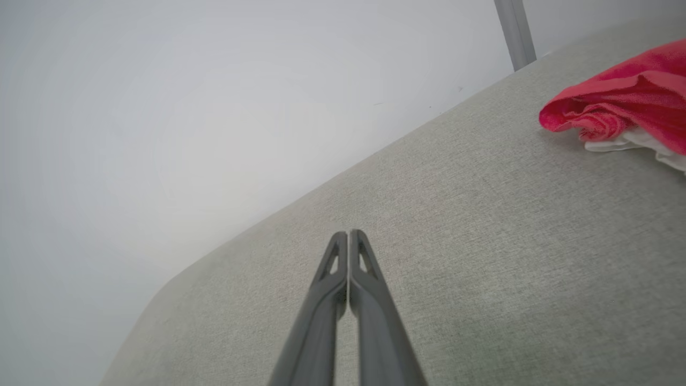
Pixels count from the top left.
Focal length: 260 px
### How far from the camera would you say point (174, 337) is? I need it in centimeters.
38.9 centimeters.

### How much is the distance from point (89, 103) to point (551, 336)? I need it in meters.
0.730 meters.

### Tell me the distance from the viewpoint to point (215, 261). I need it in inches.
19.9 inches.

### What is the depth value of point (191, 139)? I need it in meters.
0.549 meters.

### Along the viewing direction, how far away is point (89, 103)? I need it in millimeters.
485 millimeters.

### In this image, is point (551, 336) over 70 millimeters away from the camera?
Yes.

